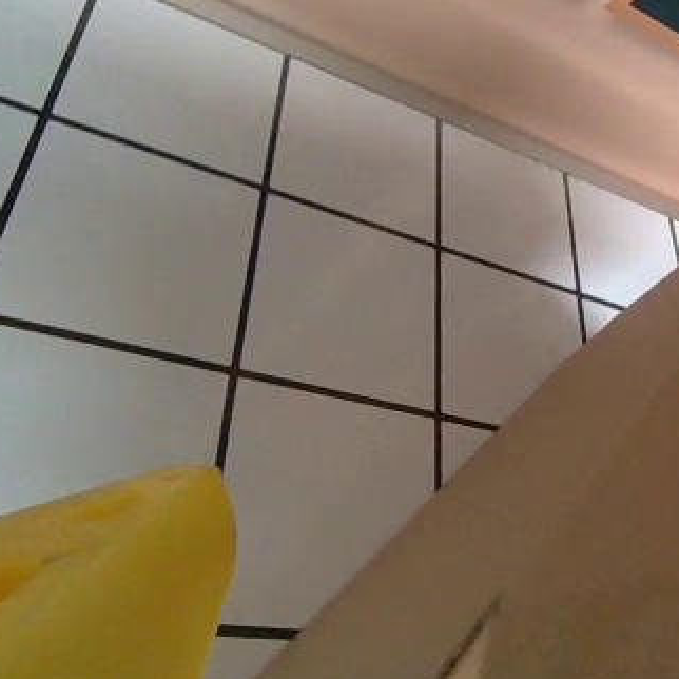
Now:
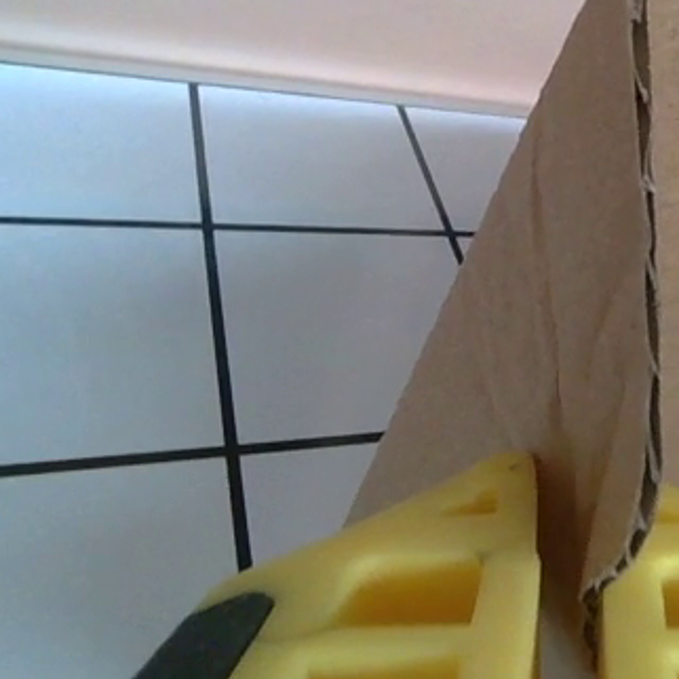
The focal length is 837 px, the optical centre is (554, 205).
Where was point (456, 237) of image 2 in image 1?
[442, 251]
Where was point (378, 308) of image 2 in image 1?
[365, 294]
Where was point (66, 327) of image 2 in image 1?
[149, 243]
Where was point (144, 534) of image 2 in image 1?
[164, 412]
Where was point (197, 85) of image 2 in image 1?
[290, 58]
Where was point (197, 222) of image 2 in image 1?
[257, 183]
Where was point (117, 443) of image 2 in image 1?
[162, 342]
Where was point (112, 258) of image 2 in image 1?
[192, 195]
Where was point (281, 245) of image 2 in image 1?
[312, 220]
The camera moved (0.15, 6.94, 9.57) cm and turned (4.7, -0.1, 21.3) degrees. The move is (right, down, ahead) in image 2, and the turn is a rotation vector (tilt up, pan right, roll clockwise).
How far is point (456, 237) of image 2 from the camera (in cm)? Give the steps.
In image 1: (442, 251)
Lens distortion: small
Corrected for the turn = (442, 251) rotated by (-4.7, 0.1, -21.3) degrees = (480, 357)
Disparity in y = 357 - 237 = 120 px
Pixels from centre = 357 - 205 = 152 px
Depth = (focal length · move down - pixels from centre · move ahead) / disparity = (837 · 6.94 - 152 · 9.57) / 120 = (5808.78 - 1454.64) / 120 = 4354.14 / 120 = 36.3 cm
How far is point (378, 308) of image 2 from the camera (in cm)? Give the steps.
In image 1: (365, 294)
Lens distortion: small
Corrected for the turn = (365, 294) rotated by (-4.7, 0.1, -21.3) degrees = (422, 426)
Disparity in y = 426 - 308 = 118 px
Pixels from centre = 426 - 205 = 221 px
Depth = (focal length · move down - pixels from centre · move ahead) / disparity = (837 · 6.94 - 221 · 9.57) / 118 = (5808.78 - 2114.97) / 118 = 3693.81 / 118 = 31.3 cm
